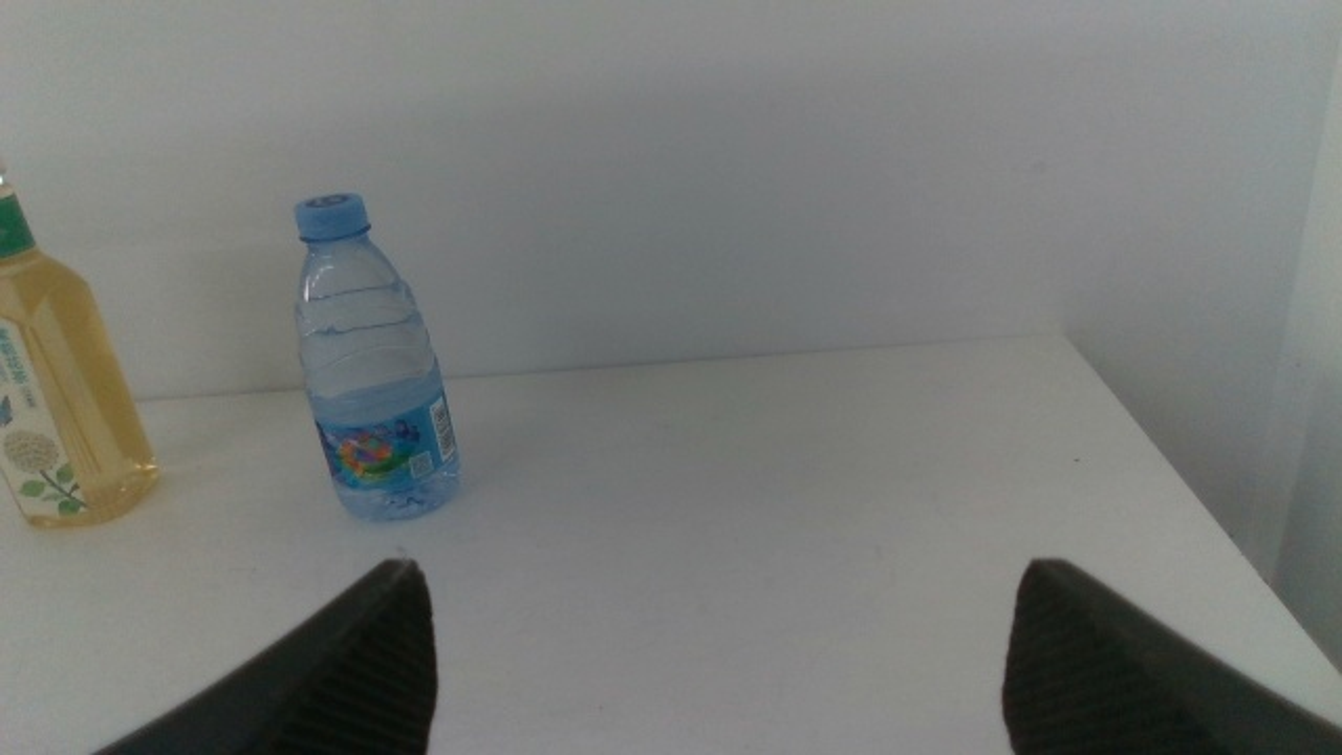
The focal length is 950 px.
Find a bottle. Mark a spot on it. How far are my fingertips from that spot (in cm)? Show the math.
Where the fingertips would meet: pixel (715, 638), depth ≈ 11.9 cm
Bottle: pixel (365, 349), depth ≈ 47.2 cm
Forward = object depth - fingertip depth = 47.2 - 11.9 = 35.3 cm
Right of the fingertips ≈ -15.2 cm
Down from the fingertips ≈ -4.9 cm
Distance = √(forward² + right² + down²) = √(35.3² + (-15.2)² + (-4.9)²) = 38.7 cm
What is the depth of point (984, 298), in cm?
63.3
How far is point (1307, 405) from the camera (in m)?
0.62
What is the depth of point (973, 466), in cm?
50.3
